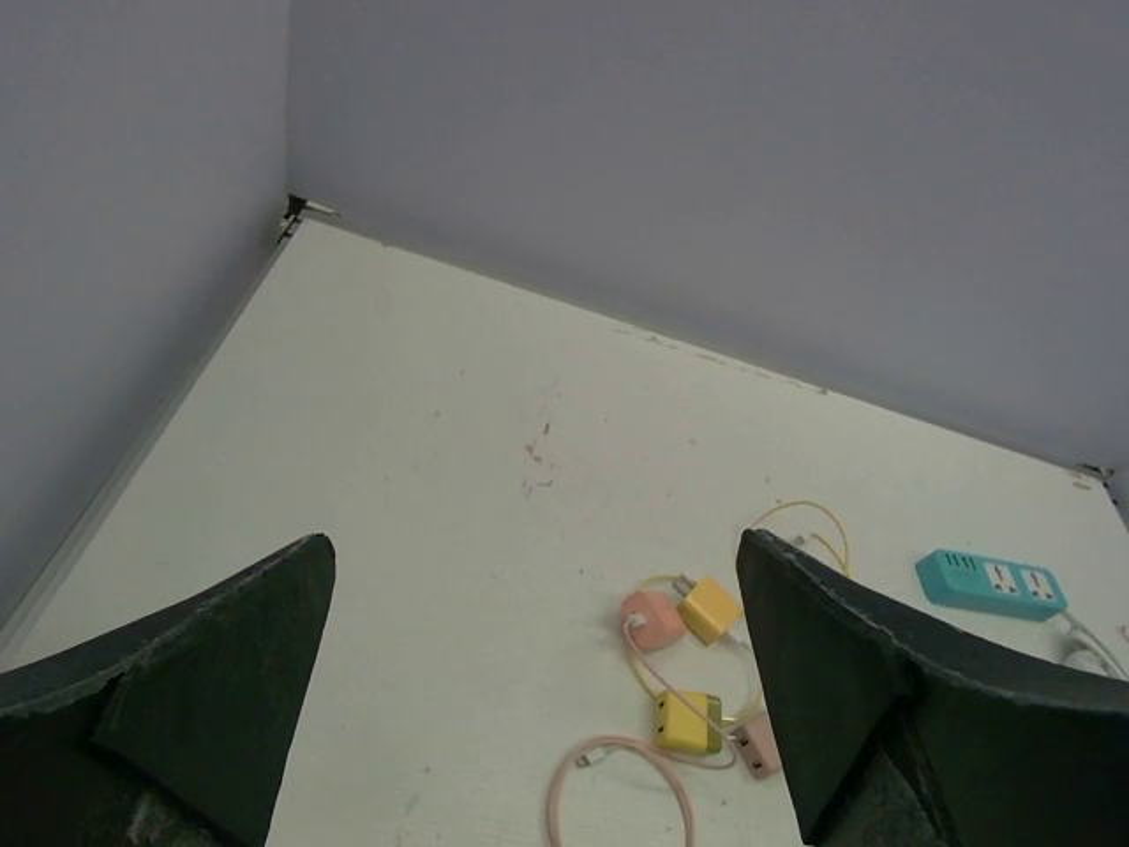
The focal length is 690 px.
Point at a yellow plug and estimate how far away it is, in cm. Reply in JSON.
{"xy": [708, 609], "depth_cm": 57.0}
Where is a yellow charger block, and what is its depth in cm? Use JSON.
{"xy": [680, 731], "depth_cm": 49.7}
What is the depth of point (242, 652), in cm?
10.4
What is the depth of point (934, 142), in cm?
66.9
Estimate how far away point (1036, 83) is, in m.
0.62
